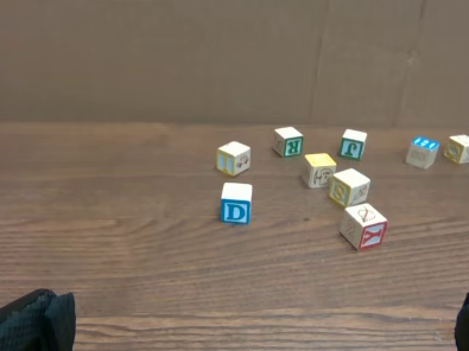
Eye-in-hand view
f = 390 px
Input: distance camera the pale block at [363, 222]
In centimeters, please.
Output: Somewhere near 35.7 cm.
Input: What's the horizontal offset of the pale block at [363, 222] from the tool tip in this view? In centimeters, please.
Output: Roughly 10.4 cm right.
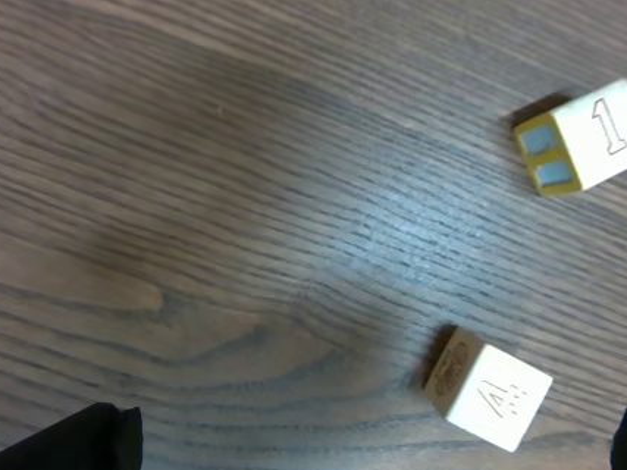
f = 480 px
Input: distance camera the pale block at [485, 388]
In centimeters, please.
Output: Somewhere near 16.4 cm.
Input: What's the horizontal offset of the pale block at [485, 388] from the tool tip in this view? In centimeters, please.
Output: Roughly 4.4 cm right.
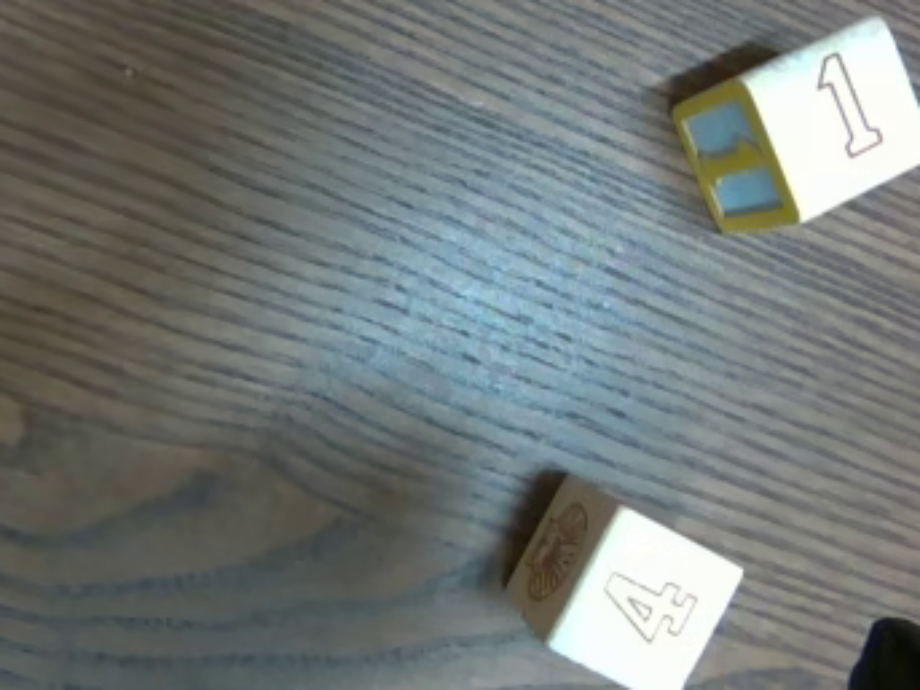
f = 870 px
Input: distance camera the pale block at [623, 589]
In centimeters, please.
Output: Somewhere near 16.3 cm.
Input: What's the horizontal offset of the pale block at [623, 589] from the tool tip in this view? In centimeters, please.
Output: Roughly 4.5 cm right.
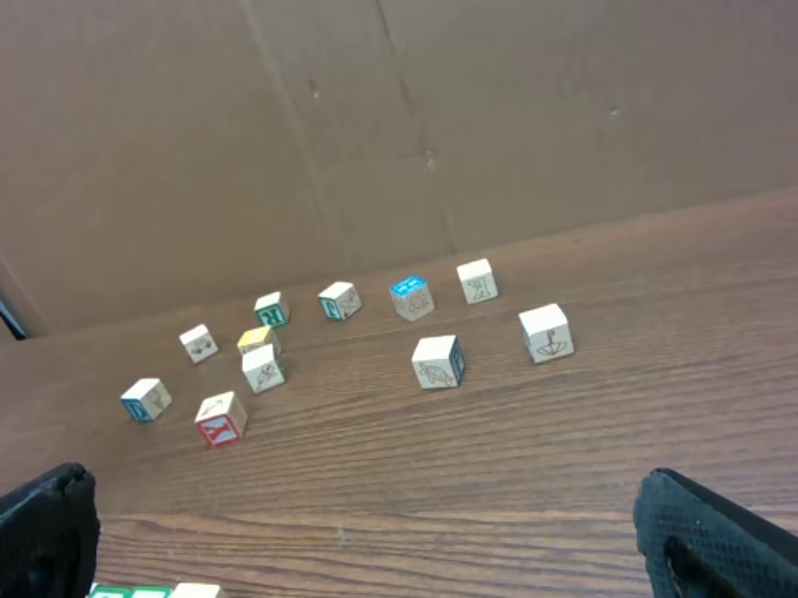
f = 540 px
Input: distance camera the pale block at [544, 323]
In centimeters, please.
Output: Somewhere near 39.6 cm.
Input: What's the horizontal offset of the pale block at [544, 323] from the tool tip in this view? In centimeters, please.
Output: Roughly 11.9 cm right.
